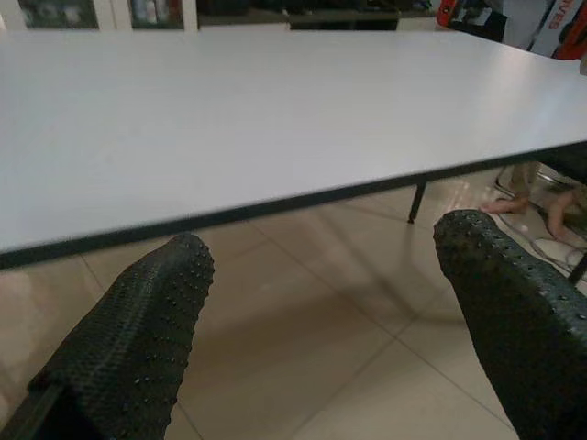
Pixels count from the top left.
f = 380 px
From where the picture was taken, the spot at pixel (165, 296) is about 7.4 cm away.
A string stretched from the spot at pixel (71, 246) to the spot at pixel (165, 296) would measure 21.5 cm.
By my estimate, the spot at pixel (481, 45) is 92.3 cm from the camera.
The distance between the camera and the spot at pixel (190, 326) comes out to 8.7 cm.
